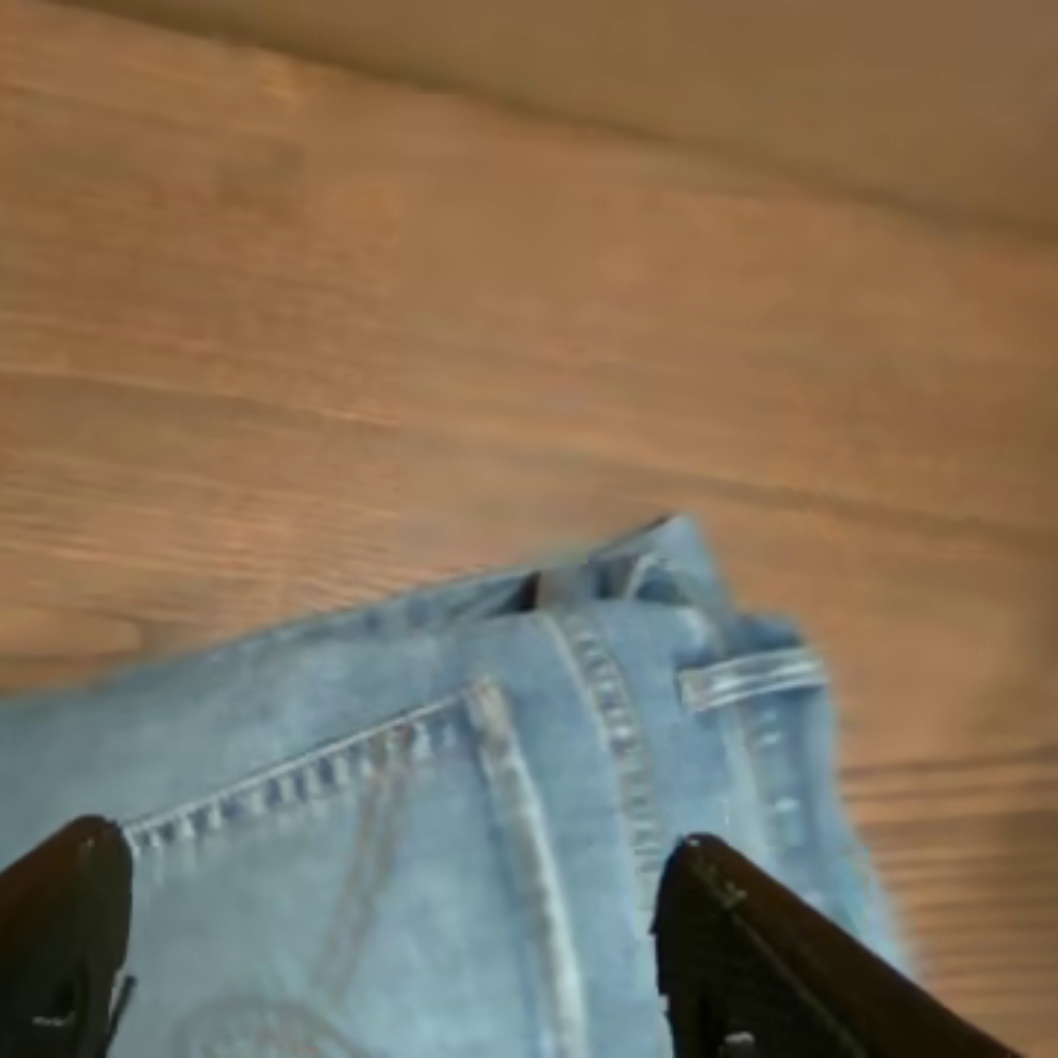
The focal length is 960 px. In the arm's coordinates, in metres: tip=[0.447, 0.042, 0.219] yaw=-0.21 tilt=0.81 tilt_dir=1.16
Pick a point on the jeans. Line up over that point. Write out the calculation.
Jeans: pixel (404, 780)
Going straight down, the gripper lands at: (262, 865)
Gap right in the picture ≈ 0.037 m
Gap up in the picture ≈ 0.023 m
Picture right, in the arm's axes = (cos(yaw), sin(yaw)) = (cos(-0.21), sin(-0.21)) = (0.978, -0.208)
Picture up, in the arm's axes = (-sin(yaw), cos(yaw)) = (0.208, 0.978)
Move = gap right · picture right + gap up · picture up = 0.037 · (0.978, -0.208) + 0.023 · (0.208, 0.978) = (0.041, 0.015) m
Goal = tip + move = (0.447, 0.042) + (0.041, 0.015) = (0.488, 0.057) m
Distance to move = √(0.041² + 0.015²) = 0.044 m
Lined up already (within 0.02 m)? 0.044 ≥ 0.02, so no
